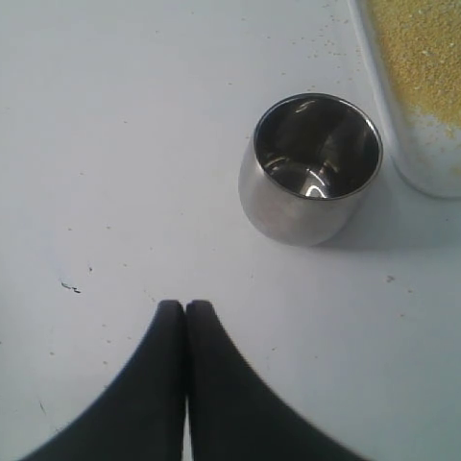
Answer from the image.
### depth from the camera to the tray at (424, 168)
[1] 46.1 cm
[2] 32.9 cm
[2]

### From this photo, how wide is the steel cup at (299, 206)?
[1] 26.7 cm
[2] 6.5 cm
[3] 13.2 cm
[2]

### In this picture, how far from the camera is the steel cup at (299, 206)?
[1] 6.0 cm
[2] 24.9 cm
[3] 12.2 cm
[2]

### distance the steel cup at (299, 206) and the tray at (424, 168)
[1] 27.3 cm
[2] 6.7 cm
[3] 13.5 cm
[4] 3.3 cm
[3]

